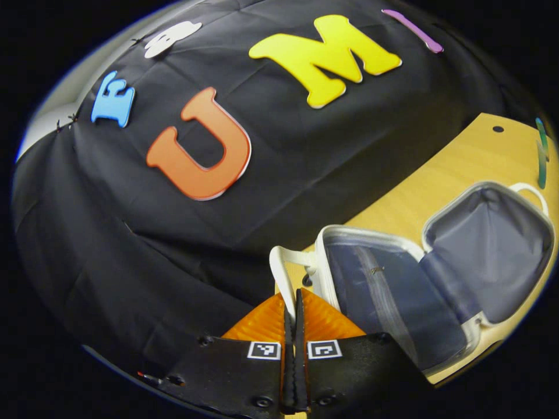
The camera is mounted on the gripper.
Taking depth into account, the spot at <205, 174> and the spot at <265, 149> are 176 millimeters apart.
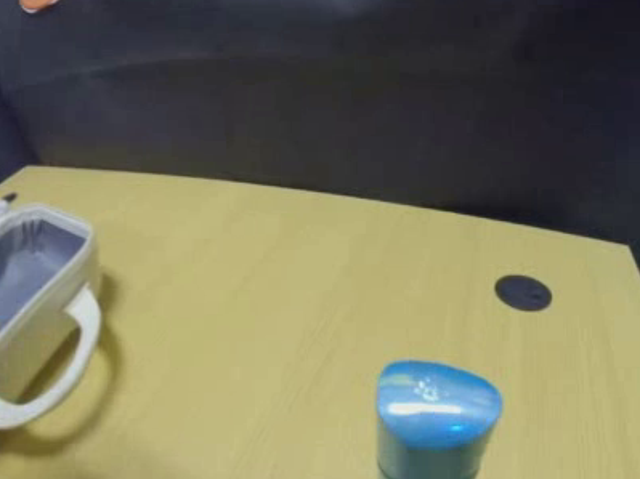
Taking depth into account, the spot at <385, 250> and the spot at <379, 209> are 106 millimeters apart.
